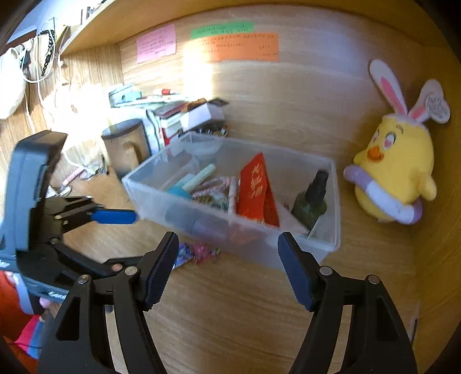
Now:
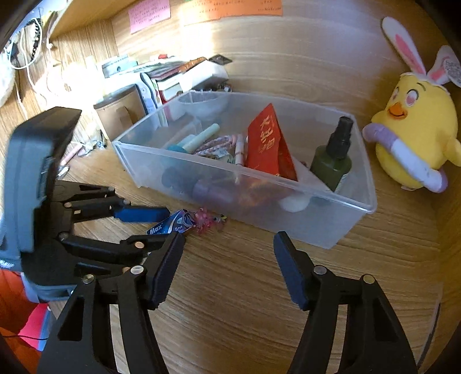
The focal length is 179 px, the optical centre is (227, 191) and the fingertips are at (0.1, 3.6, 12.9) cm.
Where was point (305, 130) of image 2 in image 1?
[290, 175]
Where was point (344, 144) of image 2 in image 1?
[319, 193]
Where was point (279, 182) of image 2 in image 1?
[264, 228]
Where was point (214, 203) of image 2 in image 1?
[210, 239]
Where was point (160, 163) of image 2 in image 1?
[165, 203]
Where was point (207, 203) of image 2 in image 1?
[205, 238]
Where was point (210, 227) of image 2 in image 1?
[206, 259]
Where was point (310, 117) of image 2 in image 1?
[295, 164]
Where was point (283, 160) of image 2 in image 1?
[268, 207]
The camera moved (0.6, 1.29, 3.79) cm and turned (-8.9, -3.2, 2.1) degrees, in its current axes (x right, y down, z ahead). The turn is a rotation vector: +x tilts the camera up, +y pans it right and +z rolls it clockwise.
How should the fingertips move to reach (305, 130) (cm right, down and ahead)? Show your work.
Same point in image 1: (290, 175)
Lens distortion: too large to triangulate
Depth ≈ 22.2 cm
Right of the camera ≈ 10.9 cm
Down from the camera ≈ -8.6 cm
From the fingertips = (right, down, depth) - fingertips = (10.9, -8.6, 22.2) - (0.1, 3.6, 12.9) = (10.8, -12.2, 9.3) cm
Is that point where the fingertips would close? no
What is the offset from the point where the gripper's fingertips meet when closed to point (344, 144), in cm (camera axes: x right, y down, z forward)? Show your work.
Same point in image 1: (319, 193)
Lens distortion: too large to triangulate
Depth ≈ 12.8 cm
Right of the camera ≈ 10.2 cm
Down from the camera ≈ -4.1 cm
From the fingertips = (right, down, depth) - fingertips = (10.2, -4.1, 12.8) - (0.1, 3.6, 12.9) = (10.1, -7.7, -0.1) cm
Is that point where the fingertips would close? no
